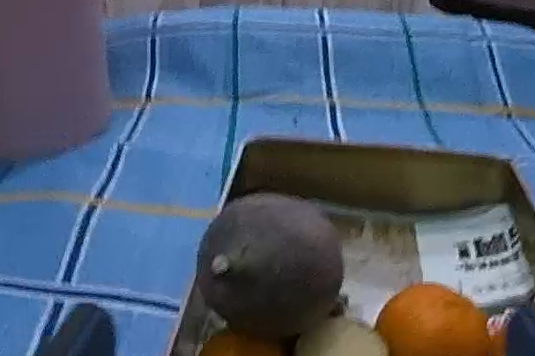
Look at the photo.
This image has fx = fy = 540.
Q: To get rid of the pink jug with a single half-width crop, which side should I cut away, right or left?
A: left
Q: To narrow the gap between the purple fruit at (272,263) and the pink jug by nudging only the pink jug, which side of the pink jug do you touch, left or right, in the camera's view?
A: left
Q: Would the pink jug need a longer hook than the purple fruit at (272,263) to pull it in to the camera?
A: yes
